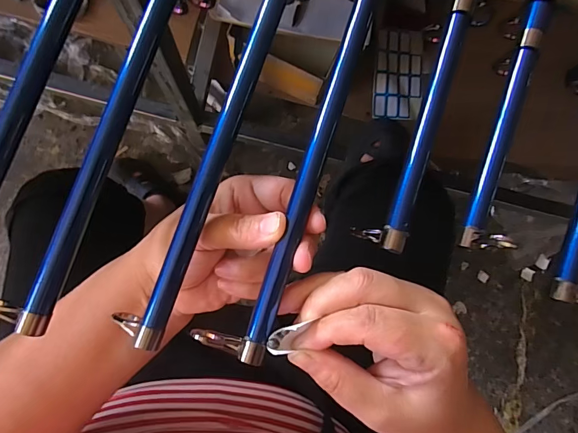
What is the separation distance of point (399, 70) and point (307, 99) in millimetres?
244

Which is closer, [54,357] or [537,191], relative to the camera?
[54,357]

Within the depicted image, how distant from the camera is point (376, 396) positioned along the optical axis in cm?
18.9

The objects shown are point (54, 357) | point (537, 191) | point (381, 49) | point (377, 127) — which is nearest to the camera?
point (54, 357)

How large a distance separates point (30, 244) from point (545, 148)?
119.6cm

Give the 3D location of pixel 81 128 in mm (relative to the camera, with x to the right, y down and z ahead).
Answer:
(-521, -222, 977)

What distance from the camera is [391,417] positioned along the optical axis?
189 millimetres

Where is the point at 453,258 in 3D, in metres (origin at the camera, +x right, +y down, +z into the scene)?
(0.449, 0.113, 1.058)

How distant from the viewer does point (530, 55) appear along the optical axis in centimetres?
21.4

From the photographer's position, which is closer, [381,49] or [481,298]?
[381,49]

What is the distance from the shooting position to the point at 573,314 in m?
1.07

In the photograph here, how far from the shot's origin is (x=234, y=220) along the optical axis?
0.20 metres

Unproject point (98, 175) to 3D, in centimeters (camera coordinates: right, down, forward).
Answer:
(-9.5, -2.0, 19.5)

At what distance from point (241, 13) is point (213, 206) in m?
0.64

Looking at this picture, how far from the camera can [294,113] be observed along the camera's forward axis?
104.6 centimetres

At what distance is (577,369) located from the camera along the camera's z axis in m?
1.07

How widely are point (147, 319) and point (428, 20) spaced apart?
3.101 ft

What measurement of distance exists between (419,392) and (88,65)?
108.8 centimetres

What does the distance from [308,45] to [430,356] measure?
0.71 m

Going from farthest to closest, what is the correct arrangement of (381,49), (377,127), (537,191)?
(537,191) > (381,49) > (377,127)

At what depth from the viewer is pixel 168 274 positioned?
0.627ft

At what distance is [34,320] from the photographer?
0.18 meters

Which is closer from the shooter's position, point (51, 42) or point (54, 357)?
point (51, 42)
